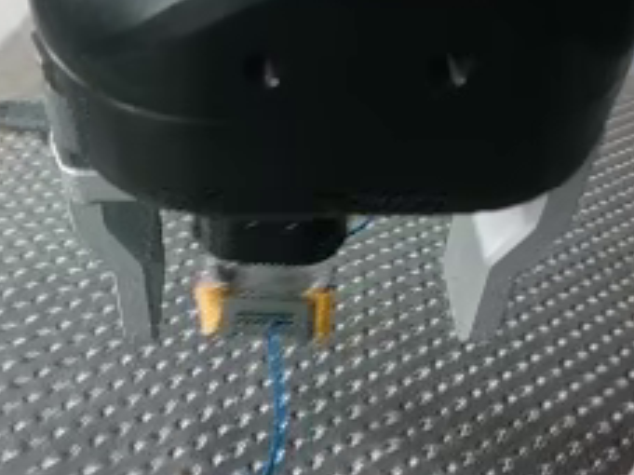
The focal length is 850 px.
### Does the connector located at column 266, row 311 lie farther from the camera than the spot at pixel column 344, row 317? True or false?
false

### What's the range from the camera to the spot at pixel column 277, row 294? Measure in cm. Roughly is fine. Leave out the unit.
41

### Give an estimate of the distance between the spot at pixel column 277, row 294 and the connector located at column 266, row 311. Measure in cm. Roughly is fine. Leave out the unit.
1

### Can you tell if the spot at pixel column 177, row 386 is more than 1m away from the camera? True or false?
false

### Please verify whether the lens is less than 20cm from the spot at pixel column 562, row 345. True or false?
false

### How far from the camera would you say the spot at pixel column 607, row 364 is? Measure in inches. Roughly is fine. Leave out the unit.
21

